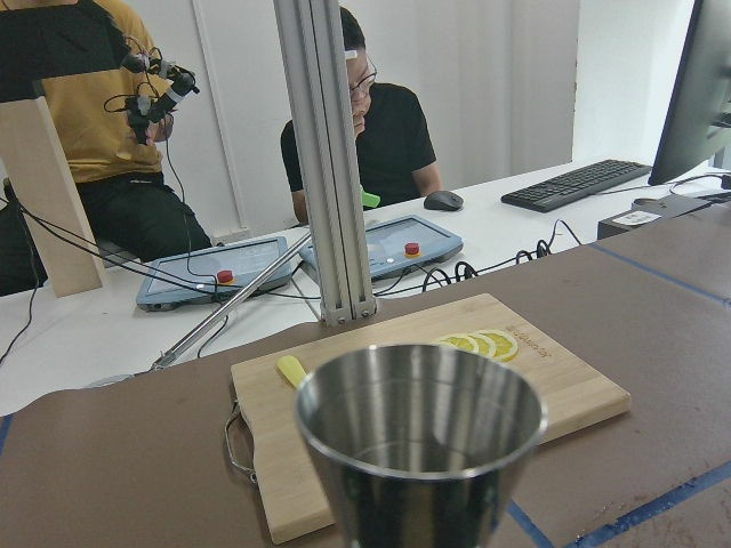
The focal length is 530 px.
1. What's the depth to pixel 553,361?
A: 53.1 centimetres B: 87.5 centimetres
A
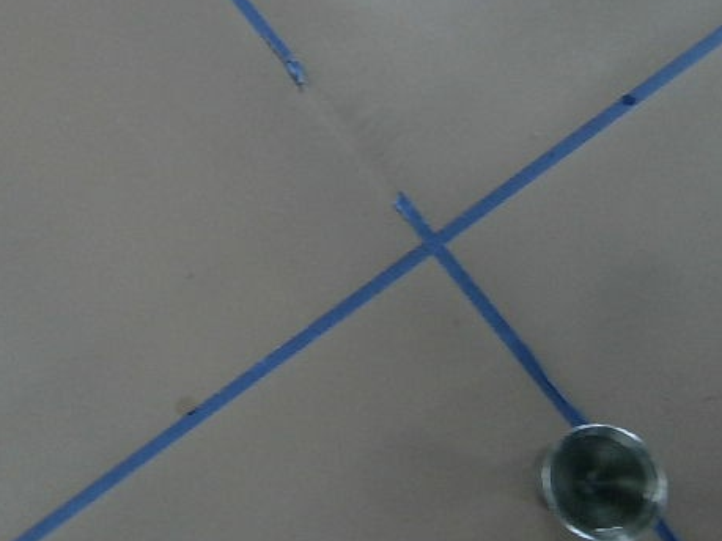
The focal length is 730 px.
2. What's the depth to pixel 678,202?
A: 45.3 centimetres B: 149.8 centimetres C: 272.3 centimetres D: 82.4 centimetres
A
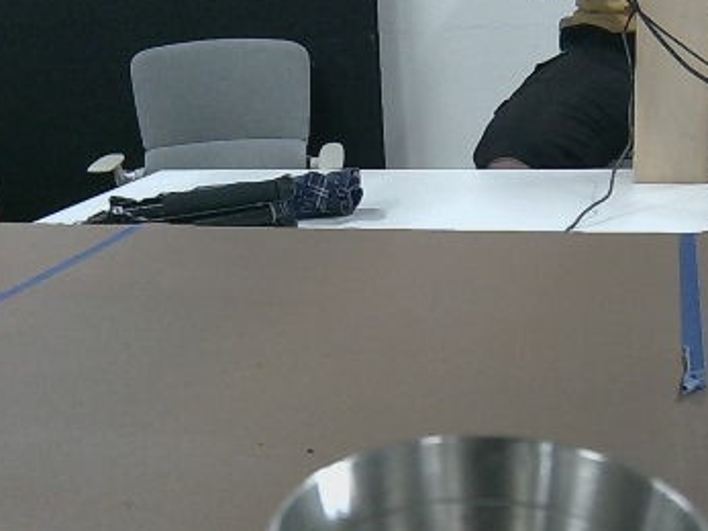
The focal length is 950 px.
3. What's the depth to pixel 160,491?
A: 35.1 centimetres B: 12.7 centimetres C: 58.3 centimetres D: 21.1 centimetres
A
